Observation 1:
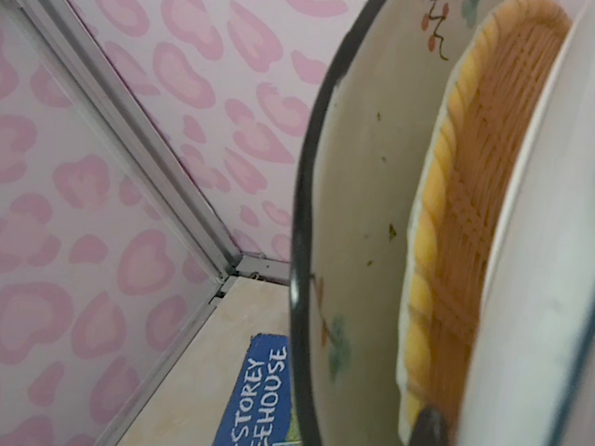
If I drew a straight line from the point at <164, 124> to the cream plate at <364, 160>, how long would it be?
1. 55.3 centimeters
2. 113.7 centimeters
1.
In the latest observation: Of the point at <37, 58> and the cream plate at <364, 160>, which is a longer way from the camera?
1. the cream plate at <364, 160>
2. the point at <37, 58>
2.
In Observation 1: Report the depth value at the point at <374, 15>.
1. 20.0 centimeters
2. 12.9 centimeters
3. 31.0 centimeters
2.
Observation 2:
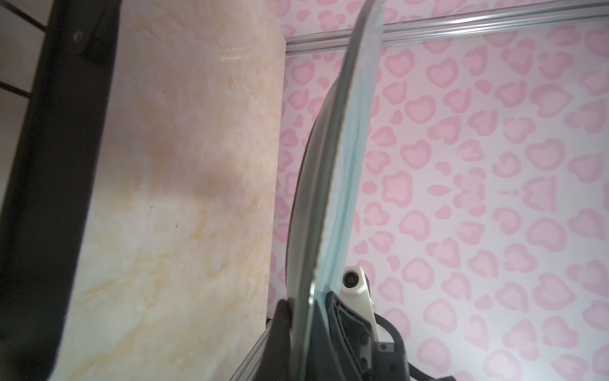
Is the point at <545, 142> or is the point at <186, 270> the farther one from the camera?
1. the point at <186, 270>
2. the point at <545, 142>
2.
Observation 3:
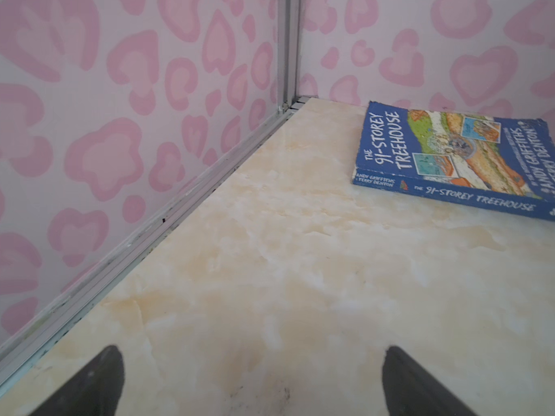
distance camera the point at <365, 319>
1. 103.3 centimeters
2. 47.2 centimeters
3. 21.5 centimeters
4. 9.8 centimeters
3.
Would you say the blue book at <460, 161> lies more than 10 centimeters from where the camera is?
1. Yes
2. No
1.
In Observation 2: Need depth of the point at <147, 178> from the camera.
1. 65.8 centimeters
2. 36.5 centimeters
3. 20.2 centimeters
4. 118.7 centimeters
3.
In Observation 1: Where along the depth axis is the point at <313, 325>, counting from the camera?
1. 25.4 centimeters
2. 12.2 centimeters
2.
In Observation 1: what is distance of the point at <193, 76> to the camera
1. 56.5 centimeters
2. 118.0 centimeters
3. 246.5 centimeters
1.
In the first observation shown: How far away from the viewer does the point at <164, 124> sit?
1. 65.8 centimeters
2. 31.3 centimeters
1.
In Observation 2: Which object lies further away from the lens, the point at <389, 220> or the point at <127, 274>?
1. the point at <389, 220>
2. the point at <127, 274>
1.
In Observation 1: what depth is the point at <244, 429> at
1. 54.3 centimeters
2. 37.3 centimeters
1.
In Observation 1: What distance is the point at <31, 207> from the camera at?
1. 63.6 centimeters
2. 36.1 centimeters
1.
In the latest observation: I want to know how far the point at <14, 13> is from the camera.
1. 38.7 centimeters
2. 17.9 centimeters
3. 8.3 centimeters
2.
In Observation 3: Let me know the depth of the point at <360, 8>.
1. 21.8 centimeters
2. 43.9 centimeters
2.
